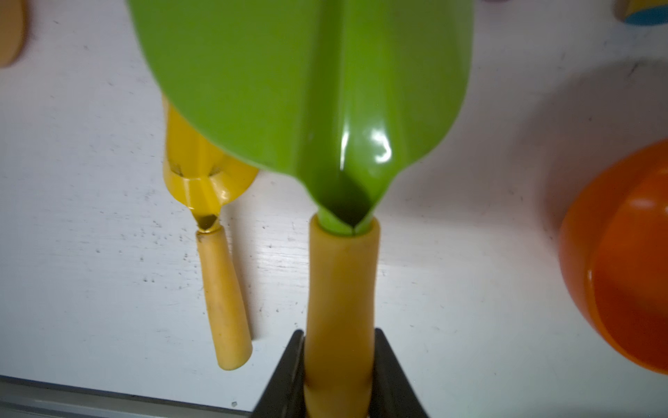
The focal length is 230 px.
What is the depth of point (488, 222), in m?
0.157
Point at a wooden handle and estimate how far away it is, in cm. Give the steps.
Position in the image: (228, 321)
Edge pixels: (209, 231), (237, 367)
Apparent size = √((237 - 209)² + (367 - 231)²) = 139 px
Real size ≈ 9.7 cm
Distance from the camera = focal length × real size / apparent size = 230 × 9.7 / 139 = 16.1 cm
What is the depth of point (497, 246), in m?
0.160
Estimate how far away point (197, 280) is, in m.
0.183
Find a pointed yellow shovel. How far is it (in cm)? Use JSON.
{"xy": [207, 177], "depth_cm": 13.7}
